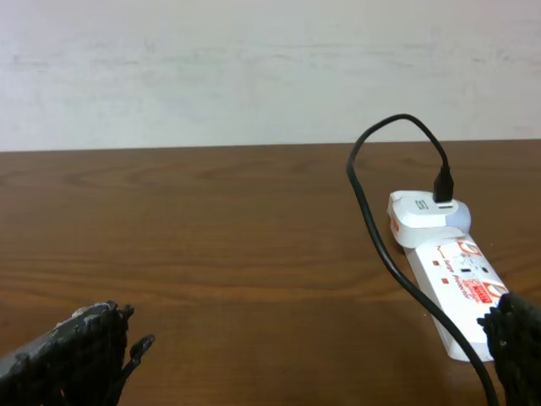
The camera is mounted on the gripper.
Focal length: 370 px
What's the z-distance of the spot at (x=408, y=245) from the camera? -> Approx. 338 mm.
Any idea how far the spot at (x=125, y=200) is from the spot at (x=408, y=245)? -> Approx. 348 mm.
what is distance between the spot at (x=256, y=140) and the spot at (x=458, y=389) -> Approx. 450 mm.
Tell me the distance between the spot at (x=424, y=360) and the spot at (x=169, y=361). -> Approx. 188 mm.
Along the viewing direction, how far away is the spot at (x=256, y=140)? -> Approx. 596 mm.
If I'm looking through this camera, how far away is the spot at (x=125, y=200)? -> Approx. 481 mm.
Which is closest to the camera between the spot at (x=458, y=389) and the spot at (x=169, y=361)? -> The spot at (x=458, y=389).
nearer the camera? the spot at (x=136, y=331) or the spot at (x=424, y=360) -> The spot at (x=424, y=360).
